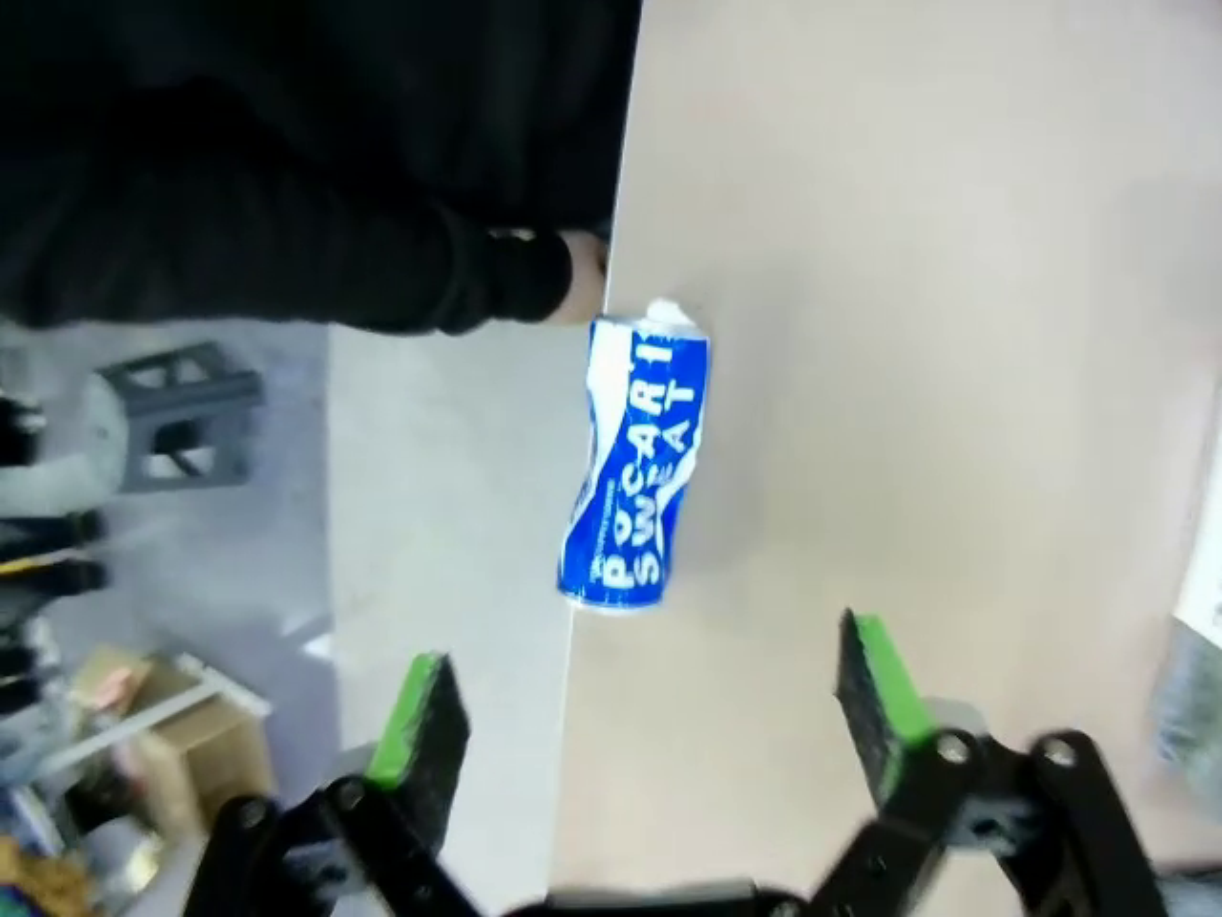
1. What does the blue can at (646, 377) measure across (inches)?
1.8 in.
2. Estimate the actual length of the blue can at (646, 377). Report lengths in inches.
5.2 in.
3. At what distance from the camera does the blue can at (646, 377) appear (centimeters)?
27.7 cm.
